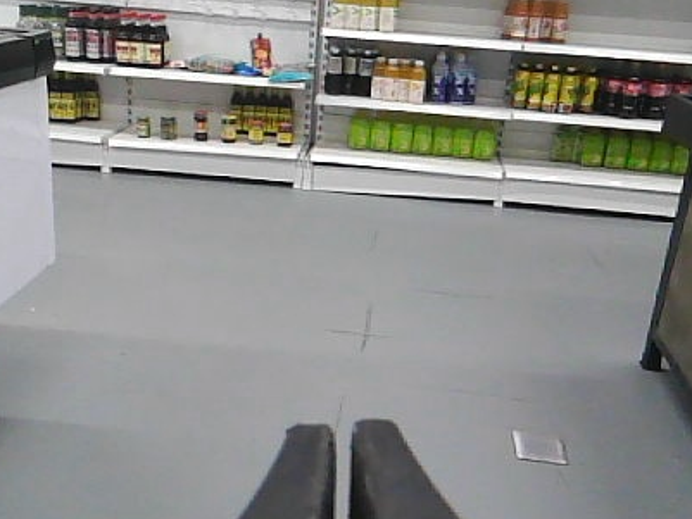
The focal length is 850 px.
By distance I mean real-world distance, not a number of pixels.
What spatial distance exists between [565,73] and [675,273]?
6.200ft

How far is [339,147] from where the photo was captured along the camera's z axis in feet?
13.53

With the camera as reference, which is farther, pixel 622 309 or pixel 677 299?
pixel 622 309

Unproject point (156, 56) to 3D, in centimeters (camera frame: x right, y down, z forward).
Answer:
(-86.5, -92.8, 391.6)

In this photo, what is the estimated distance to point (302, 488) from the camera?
3.77 inches

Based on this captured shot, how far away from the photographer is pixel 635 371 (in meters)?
2.38

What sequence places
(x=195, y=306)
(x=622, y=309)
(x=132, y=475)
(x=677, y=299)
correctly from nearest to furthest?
(x=132, y=475) → (x=677, y=299) → (x=195, y=306) → (x=622, y=309)

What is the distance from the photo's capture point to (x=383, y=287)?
2857mm

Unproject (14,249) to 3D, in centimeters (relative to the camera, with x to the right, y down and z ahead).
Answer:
(-67.1, -2.1, 173.6)

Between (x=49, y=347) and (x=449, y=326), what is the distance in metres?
1.15

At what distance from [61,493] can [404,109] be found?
8.530ft

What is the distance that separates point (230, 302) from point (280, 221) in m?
0.89

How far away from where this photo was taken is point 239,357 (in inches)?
89.83

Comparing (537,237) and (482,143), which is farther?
(482,143)

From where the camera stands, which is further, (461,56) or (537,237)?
(461,56)

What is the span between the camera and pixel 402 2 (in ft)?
13.22

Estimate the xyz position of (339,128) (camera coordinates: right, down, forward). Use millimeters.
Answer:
(-35, -638, 4168)

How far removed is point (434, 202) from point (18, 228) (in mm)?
2394

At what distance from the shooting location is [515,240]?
3454 mm

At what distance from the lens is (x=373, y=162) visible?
3.91 metres

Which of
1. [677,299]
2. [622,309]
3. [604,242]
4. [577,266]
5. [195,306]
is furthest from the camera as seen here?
[604,242]

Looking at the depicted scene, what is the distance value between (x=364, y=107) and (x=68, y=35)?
4.580 ft

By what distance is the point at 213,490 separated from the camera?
1713 mm
